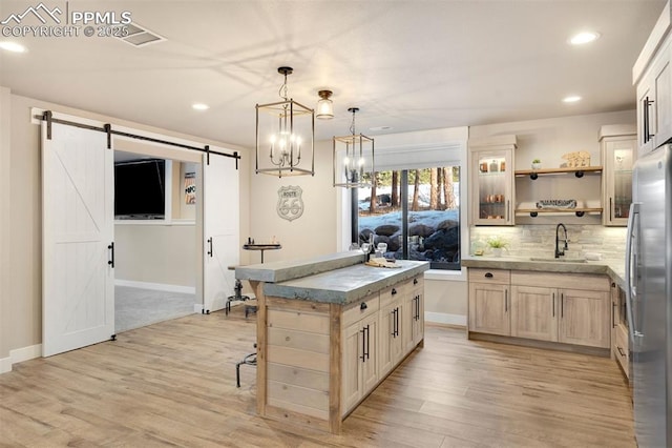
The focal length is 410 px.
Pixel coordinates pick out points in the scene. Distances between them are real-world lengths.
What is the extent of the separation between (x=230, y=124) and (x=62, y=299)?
9.06ft

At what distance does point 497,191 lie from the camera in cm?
504

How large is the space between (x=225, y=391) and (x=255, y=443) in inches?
34.1

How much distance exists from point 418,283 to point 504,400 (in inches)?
56.1

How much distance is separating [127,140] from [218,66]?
2388 mm

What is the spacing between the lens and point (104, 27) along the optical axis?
2.69 m

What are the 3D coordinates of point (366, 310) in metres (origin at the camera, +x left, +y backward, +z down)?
(-0.23, -3.03, 0.63)

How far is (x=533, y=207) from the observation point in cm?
507

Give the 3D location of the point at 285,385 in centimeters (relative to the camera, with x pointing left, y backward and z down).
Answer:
(35, -284, 111)

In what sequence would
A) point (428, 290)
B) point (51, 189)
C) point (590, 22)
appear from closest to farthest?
point (590, 22), point (51, 189), point (428, 290)

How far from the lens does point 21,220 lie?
4.09m

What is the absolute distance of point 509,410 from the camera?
3.01 meters

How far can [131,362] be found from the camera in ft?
13.3

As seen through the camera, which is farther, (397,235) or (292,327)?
(397,235)

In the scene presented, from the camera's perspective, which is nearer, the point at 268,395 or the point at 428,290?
the point at 268,395

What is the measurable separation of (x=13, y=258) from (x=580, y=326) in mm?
5710

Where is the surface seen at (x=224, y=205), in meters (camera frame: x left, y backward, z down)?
(1.77, -6.56, -0.29)

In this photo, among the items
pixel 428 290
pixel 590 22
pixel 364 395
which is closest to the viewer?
pixel 590 22

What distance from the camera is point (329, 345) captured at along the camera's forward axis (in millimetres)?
2682

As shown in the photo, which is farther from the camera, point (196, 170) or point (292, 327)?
point (196, 170)

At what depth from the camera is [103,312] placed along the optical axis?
476 centimetres

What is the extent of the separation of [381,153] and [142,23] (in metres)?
3.98

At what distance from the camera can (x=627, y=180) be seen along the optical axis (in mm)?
4406
